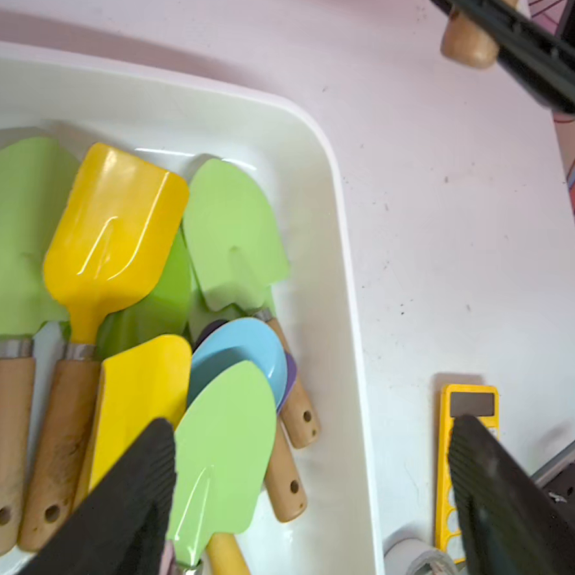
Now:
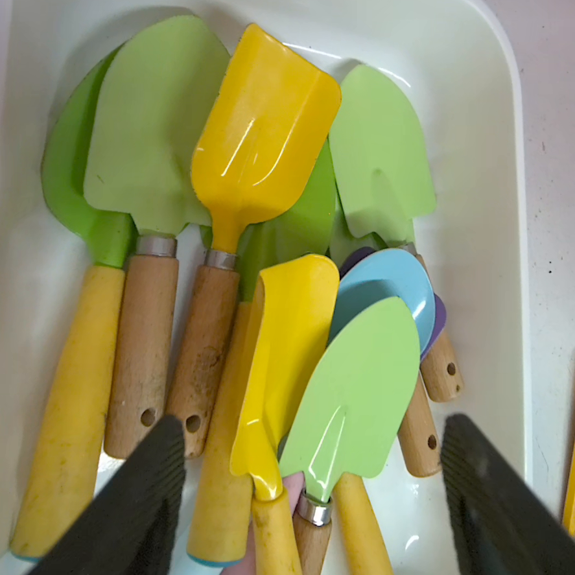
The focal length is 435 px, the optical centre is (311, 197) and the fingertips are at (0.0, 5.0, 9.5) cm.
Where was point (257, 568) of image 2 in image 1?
out of view
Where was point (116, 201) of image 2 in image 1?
out of view
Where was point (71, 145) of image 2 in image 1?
out of view
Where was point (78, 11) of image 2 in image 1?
out of view
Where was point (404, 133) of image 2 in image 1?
[256, 212]
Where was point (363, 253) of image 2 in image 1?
[215, 325]
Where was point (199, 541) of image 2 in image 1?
out of view
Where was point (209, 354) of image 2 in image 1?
[67, 443]
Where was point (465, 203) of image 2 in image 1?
[311, 269]
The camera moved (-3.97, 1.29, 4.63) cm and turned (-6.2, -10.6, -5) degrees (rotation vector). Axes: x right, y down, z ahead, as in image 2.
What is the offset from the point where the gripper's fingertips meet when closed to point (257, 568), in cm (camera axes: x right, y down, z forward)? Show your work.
Same point in image 1: out of view, so can't triangulate
Depth ≈ 19.9 cm
Right of the camera ≈ -2.5 cm
Down from the camera ≈ 15.9 cm
From the fingertips = (right, down, depth) - fingertips = (-2.5, 15.9, 19.9) - (0.0, 5.0, 9.5) = (-2.5, 10.9, 10.4) cm
Between the fingers? no
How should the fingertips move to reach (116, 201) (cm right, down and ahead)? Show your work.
Same point in image 1: out of view, so can't triangulate
Depth ≈ 19.6 cm
Right of the camera = (x - centre x) × depth / focal length = (116 - 311) × 19.6 / 435 = -8.8 cm
Down from the camera = (y - centre y) × depth / focal length = (201 - 197) × 19.6 / 435 = 0.2 cm
From the fingertips = (right, down, depth) - fingertips = (-8.8, 0.2, 19.6) - (0.0, 5.0, 9.5) = (-8.8, -4.8, 10.1) cm
Between the fingers? no
